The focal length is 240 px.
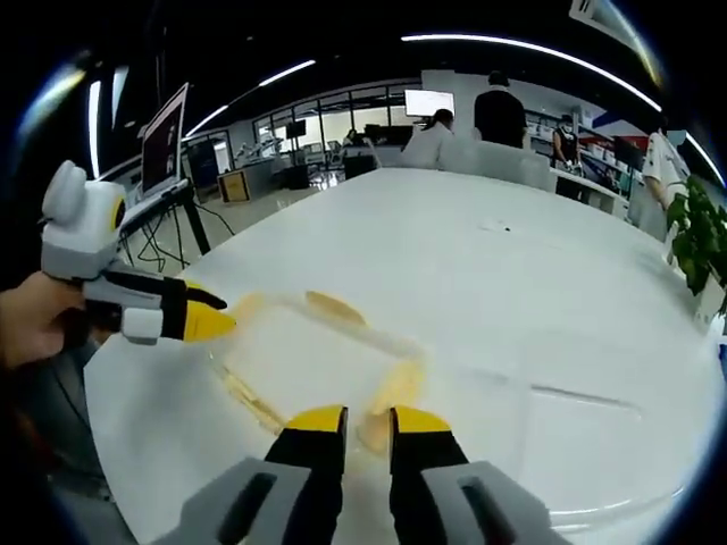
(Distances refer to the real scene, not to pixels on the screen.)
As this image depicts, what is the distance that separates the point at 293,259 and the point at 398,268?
14.5 centimetres

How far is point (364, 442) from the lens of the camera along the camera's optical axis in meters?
0.125

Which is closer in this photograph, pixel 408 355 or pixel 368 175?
pixel 408 355

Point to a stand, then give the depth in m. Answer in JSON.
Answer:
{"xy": [194, 220], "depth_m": 0.535}

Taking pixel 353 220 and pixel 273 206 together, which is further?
pixel 273 206

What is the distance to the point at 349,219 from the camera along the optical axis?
0.429 m

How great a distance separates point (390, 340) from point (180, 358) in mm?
208

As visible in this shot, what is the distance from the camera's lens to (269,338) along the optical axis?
201 mm

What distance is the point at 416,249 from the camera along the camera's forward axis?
313 mm

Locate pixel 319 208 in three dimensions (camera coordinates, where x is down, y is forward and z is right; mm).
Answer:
(-190, 517, -101)

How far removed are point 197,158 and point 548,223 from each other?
618.8 centimetres

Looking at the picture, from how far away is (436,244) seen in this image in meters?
0.322

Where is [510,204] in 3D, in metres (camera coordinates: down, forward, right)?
(-0.219, 0.494, 0.368)

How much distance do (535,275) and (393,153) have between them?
3.986 metres

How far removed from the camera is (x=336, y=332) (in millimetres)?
203

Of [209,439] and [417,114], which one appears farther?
[417,114]

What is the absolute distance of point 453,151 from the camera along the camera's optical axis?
0.815m

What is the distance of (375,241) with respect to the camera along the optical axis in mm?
344
